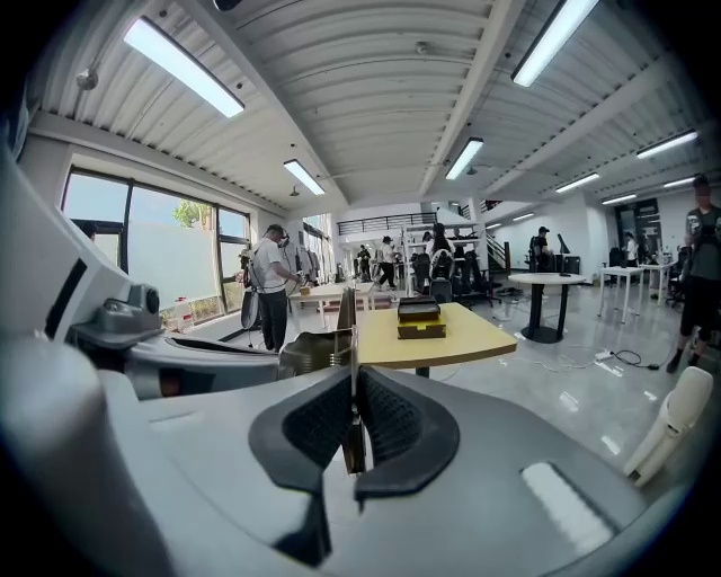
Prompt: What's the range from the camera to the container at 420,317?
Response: 2.83 m

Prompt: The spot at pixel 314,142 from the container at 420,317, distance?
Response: 8.97 m

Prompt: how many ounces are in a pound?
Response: 16 ounces

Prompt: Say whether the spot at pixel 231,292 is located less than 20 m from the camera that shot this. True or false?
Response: True

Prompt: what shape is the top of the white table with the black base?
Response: round

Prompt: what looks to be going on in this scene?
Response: a gripper is being used near a table in a big room where several people are standing around, but the exact task isn't clear.

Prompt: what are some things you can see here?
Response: tables, people, windows, ceiling lights, a gripper

